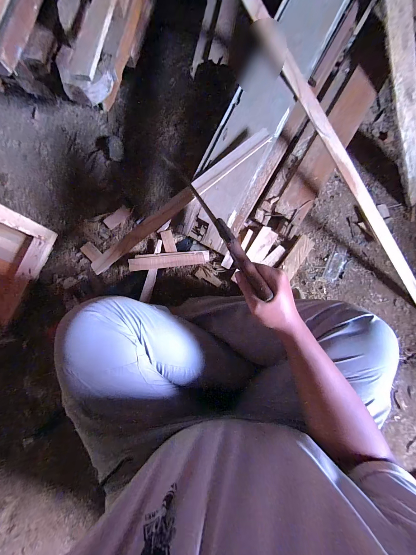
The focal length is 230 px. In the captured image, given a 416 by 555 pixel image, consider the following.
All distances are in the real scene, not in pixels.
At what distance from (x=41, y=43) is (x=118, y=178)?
0.299 metres

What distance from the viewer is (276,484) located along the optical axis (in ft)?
0.807

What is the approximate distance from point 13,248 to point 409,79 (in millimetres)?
1191

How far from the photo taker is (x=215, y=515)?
0.693 feet

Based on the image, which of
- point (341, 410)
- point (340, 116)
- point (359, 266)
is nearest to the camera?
point (341, 410)

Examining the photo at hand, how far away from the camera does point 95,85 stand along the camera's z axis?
0.515m

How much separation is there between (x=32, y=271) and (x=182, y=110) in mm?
652

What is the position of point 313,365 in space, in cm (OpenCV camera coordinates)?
(17.3, 14.4, 36.8)

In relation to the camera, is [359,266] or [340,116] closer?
[340,116]

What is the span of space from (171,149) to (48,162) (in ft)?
1.209

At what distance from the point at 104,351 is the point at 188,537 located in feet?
0.903

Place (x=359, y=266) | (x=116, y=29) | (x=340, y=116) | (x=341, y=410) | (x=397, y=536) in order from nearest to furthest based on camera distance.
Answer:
(x=397, y=536)
(x=341, y=410)
(x=116, y=29)
(x=340, y=116)
(x=359, y=266)

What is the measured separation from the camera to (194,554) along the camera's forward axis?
17.8cm

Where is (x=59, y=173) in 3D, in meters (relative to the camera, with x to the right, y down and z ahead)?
(-0.443, -0.310, 0.672)

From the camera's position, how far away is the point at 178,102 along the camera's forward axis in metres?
0.722

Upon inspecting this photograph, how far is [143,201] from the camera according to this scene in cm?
69.0

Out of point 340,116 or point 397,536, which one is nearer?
point 397,536

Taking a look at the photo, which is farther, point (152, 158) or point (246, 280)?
point (152, 158)

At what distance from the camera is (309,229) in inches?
28.66

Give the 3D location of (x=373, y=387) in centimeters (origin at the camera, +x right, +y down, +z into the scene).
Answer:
(29.9, 19.8, 40.7)

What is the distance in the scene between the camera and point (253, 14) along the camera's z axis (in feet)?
1.578

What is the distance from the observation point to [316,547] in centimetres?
18.7

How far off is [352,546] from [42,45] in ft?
3.038
